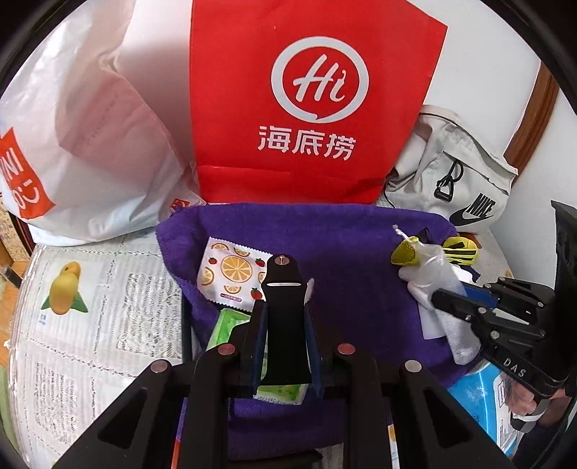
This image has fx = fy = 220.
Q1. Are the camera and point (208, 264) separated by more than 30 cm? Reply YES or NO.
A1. NO

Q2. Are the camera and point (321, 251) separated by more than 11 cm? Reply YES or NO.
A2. YES

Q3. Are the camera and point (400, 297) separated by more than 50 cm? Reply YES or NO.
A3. NO

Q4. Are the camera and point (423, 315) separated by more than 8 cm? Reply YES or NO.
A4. YES

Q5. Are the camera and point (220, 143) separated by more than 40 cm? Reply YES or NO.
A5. NO

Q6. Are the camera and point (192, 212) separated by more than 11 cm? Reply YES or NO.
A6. YES

